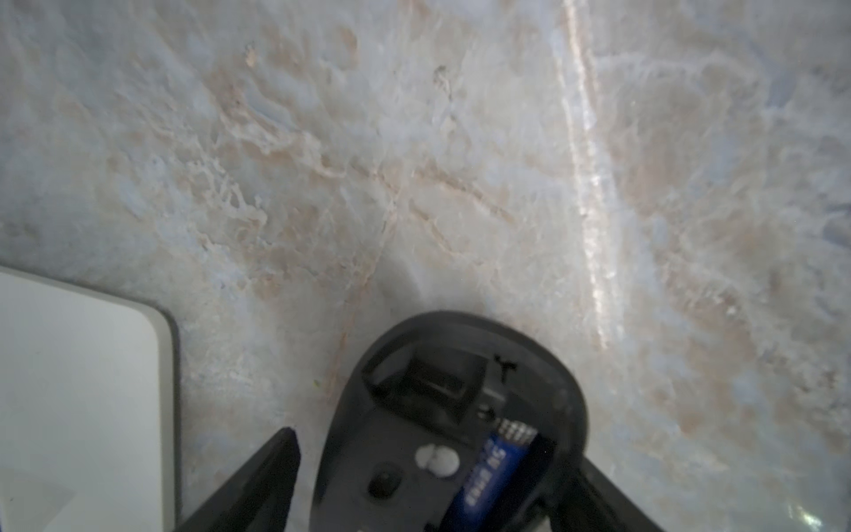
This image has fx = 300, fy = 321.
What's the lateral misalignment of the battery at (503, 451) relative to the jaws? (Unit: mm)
19 right
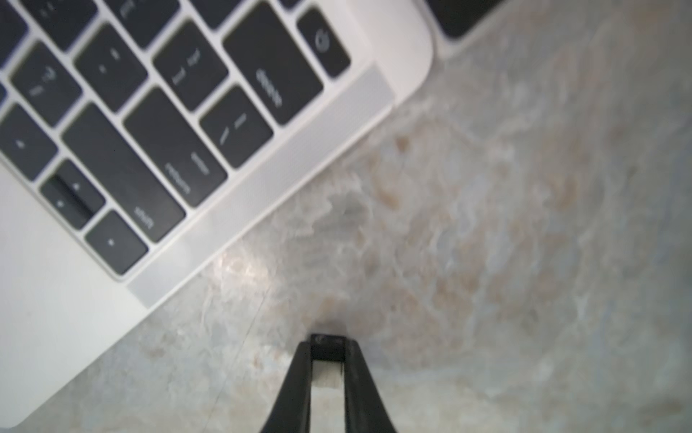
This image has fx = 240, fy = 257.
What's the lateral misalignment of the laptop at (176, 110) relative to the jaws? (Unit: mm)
46 left
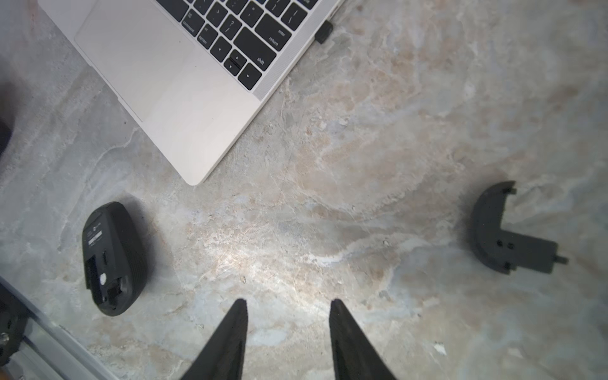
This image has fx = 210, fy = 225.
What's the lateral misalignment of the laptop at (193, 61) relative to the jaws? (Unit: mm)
92 left
